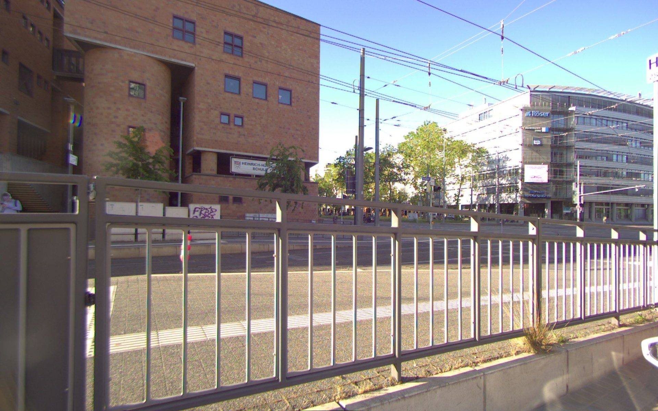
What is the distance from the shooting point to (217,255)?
10.0 m

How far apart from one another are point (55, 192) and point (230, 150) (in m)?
15.6

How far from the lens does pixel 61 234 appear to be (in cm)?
1133

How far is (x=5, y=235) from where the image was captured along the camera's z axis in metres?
10.4

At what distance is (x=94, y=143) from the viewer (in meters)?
24.9

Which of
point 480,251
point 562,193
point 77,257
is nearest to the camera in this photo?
point 77,257

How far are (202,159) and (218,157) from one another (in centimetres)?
469

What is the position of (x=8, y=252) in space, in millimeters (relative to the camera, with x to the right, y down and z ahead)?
(-7971, 1060, 8311)

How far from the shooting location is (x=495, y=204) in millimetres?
66536

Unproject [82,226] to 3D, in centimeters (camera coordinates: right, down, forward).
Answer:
(-859, 63, 1161)

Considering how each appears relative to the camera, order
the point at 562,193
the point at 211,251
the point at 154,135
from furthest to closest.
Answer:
the point at 562,193, the point at 154,135, the point at 211,251

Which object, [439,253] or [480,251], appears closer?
[439,253]

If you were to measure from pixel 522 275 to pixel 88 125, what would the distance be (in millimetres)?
29480

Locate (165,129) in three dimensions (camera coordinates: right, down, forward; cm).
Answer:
(-1381, -627, 2810)

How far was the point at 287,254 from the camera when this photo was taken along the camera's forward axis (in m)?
10.6

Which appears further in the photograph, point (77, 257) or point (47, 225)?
point (47, 225)

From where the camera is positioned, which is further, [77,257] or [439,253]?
[439,253]

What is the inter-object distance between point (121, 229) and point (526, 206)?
77328 millimetres

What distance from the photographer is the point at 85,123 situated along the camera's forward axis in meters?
25.2

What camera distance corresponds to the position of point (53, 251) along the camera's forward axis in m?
8.83

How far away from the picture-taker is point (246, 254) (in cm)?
1055

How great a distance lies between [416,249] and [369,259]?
330 centimetres

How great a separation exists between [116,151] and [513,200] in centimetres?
7198
